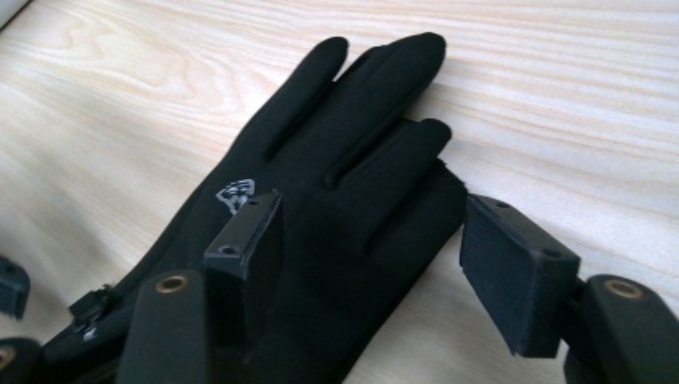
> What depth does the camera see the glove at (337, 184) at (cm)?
13.2 cm
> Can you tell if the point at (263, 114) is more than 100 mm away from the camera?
yes
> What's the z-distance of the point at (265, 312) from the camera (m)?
0.082 m
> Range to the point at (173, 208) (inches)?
6.9 in
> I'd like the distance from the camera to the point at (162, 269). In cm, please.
14.8 cm
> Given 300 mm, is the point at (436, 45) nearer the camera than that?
yes
